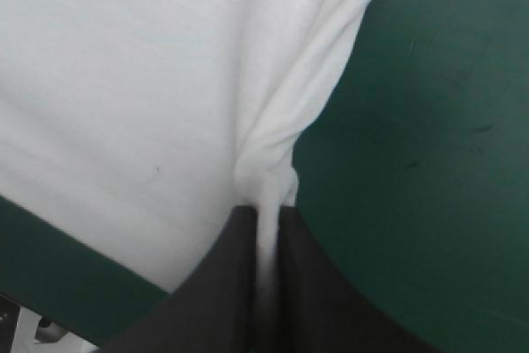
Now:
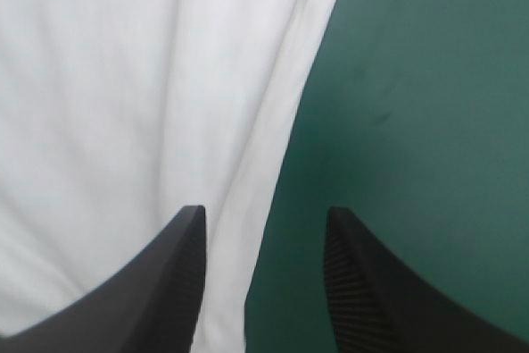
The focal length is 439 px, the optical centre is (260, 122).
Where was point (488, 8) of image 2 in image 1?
out of view
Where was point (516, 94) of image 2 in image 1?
out of view
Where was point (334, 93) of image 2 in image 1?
[430, 93]
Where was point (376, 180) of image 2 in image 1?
[466, 192]
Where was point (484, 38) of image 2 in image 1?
out of view
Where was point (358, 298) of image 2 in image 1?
on the gripper
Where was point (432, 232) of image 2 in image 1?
[522, 252]
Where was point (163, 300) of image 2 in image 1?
on the gripper
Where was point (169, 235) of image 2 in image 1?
on the gripper
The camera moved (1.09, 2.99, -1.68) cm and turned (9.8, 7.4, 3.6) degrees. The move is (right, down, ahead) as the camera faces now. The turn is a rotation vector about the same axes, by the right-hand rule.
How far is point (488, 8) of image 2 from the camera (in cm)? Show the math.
Match in image 1: out of view, so can't triangulate
Depth ~ 19.3 cm
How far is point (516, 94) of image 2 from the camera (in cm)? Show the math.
Match in image 1: out of view, so can't triangulate
Depth ~ 19.7 cm
